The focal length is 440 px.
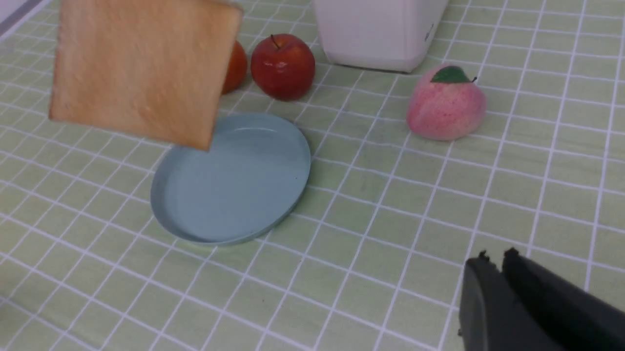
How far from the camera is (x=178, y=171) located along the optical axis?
53.9 centimetres

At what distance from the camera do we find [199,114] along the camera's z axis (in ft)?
1.15

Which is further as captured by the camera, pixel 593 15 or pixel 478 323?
pixel 593 15

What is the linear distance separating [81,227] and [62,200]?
6.4 cm

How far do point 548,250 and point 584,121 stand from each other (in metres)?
0.16

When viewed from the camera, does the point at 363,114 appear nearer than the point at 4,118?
Yes

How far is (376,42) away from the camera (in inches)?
20.28

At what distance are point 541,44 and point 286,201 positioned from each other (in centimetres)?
36.8

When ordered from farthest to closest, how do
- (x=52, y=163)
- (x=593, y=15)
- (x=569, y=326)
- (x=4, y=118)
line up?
1. (x=4, y=118)
2. (x=52, y=163)
3. (x=593, y=15)
4. (x=569, y=326)

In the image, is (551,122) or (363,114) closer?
(551,122)

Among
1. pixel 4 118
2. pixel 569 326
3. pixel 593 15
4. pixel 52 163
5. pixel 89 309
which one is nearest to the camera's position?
pixel 569 326

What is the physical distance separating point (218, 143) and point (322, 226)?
0.19 metres

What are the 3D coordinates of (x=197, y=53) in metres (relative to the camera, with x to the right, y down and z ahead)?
(-0.092, -0.097, 0.331)

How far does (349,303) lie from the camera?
40.0 centimetres

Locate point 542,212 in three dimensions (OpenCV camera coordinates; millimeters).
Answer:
(205, 27, 415)

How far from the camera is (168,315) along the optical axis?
0.43m

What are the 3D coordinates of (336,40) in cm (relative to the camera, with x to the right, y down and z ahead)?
(1.7, -17.4, 53.8)

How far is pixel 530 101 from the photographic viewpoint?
49.7 cm

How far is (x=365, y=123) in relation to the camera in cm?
53.0

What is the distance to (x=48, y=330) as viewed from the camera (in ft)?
1.48

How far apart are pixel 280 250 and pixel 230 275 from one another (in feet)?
0.18

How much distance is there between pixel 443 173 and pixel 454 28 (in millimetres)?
248

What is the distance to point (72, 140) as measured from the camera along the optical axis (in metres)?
0.63
